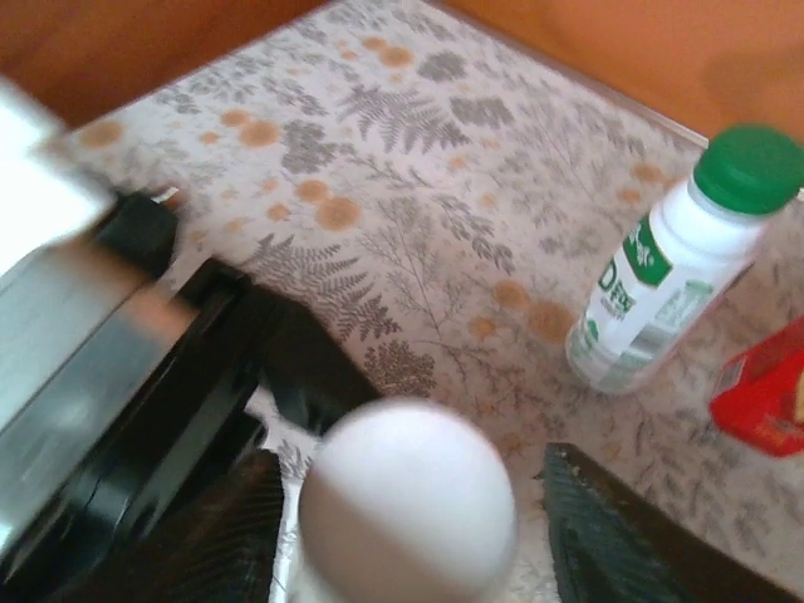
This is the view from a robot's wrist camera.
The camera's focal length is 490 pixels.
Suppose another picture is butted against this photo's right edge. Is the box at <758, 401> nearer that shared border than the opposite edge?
Yes.
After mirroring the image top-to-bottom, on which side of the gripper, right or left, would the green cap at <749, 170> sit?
Right.
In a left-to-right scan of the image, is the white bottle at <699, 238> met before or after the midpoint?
After.
